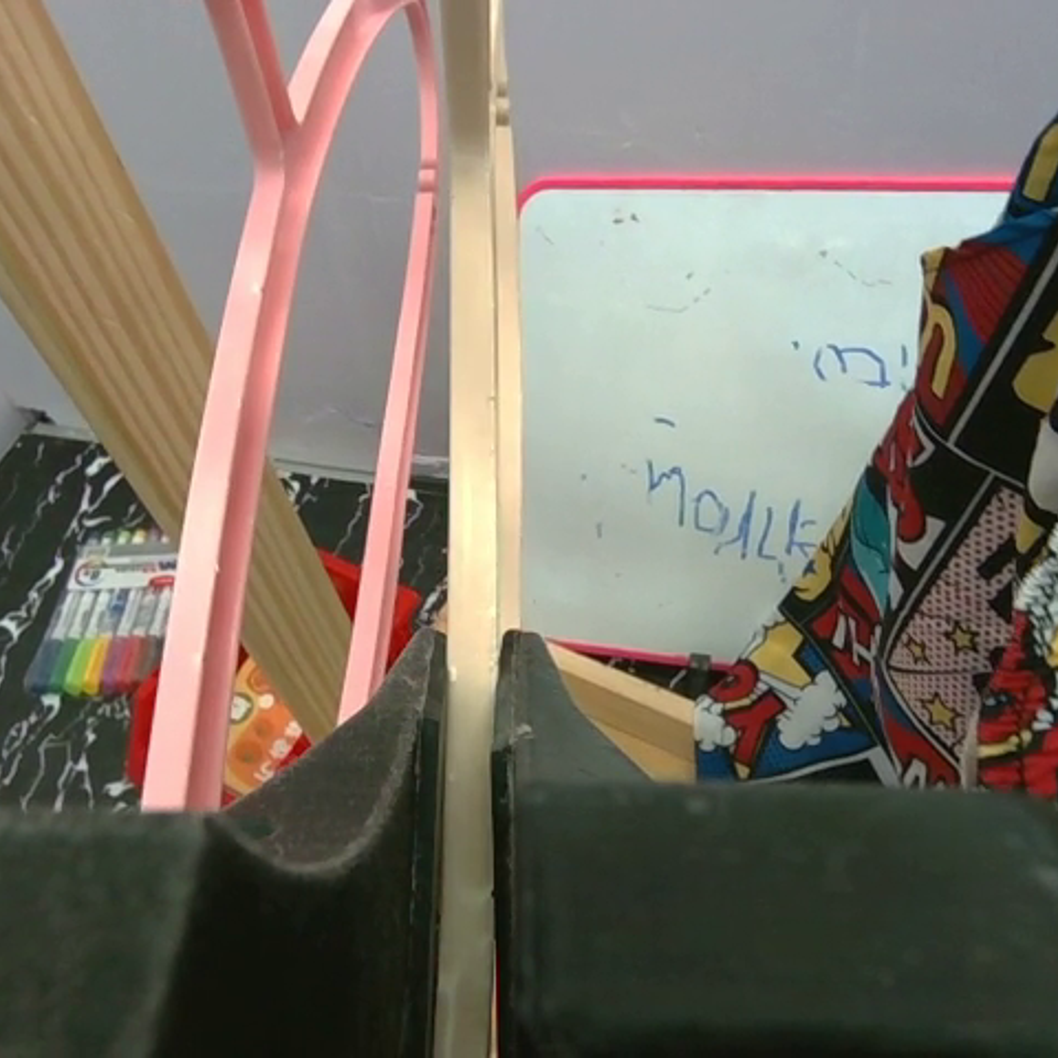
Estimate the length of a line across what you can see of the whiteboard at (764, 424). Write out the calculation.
Real size ≈ 26.0 cm
Edge pixels: (764, 179), (764, 618)
Apparent size = 618 - 179 = 439 px
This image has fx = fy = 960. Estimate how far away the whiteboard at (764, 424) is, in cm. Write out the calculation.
Depth = focal length × real size / apparent size = 960 × 26.0 / 439 = 56.9 cm
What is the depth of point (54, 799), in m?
0.629
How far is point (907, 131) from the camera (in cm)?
50.4
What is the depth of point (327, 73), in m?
0.202
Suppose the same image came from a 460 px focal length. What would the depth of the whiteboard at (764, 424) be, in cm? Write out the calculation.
Depth = focal length × real size / apparent size = 460 × 26.0 / 439 = 27.2 cm
